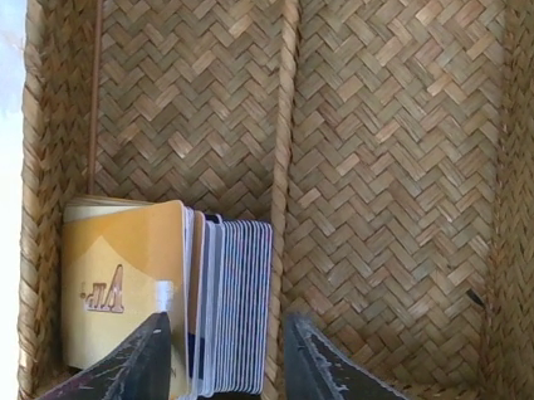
sideways move needed to align with the wicker tray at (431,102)? Reply in plain English.
Answer: I'd say 8.2 cm right.
The wicker tray: still ahead of the fingertips after they advance 7 cm in the direction they face? Return a boolean.
Answer: True
